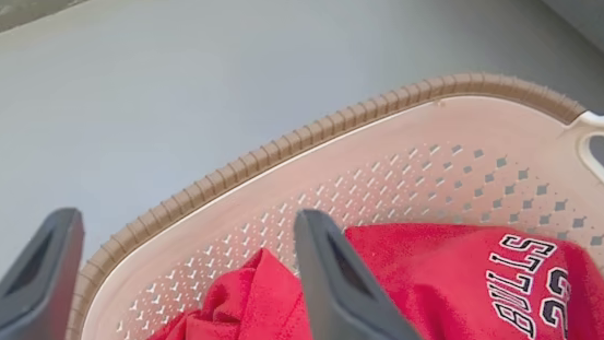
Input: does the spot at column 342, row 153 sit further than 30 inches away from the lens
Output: No
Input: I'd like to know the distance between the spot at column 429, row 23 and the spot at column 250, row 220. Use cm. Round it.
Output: Around 32 centimetres
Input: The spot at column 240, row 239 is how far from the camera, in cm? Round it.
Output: Around 30 centimetres
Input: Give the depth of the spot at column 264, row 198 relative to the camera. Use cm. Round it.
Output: Around 28 centimetres
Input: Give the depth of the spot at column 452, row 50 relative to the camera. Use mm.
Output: Around 518 millimetres
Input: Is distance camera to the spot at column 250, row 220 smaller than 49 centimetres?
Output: Yes
